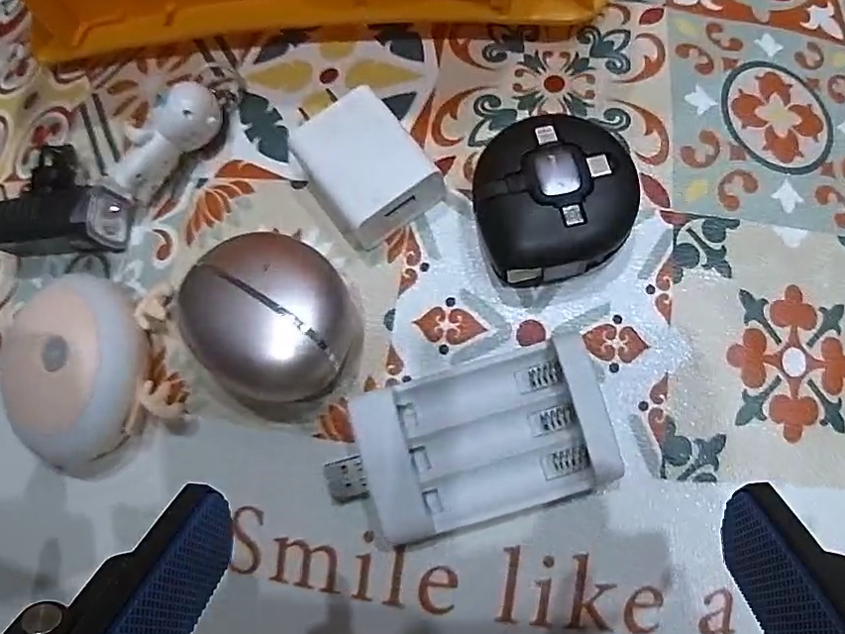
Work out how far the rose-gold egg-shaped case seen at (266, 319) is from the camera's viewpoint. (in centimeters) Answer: Approximately 17.6cm.
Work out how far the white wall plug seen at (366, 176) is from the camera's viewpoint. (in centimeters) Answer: Approximately 19.5cm.
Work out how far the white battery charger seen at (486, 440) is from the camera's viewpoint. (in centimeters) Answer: Approximately 18.7cm.
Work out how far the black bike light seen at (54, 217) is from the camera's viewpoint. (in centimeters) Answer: Approximately 19.6cm.
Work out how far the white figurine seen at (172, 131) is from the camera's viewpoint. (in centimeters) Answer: Approximately 20.5cm.
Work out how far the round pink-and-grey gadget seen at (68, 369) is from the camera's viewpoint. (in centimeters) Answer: Approximately 17.4cm.
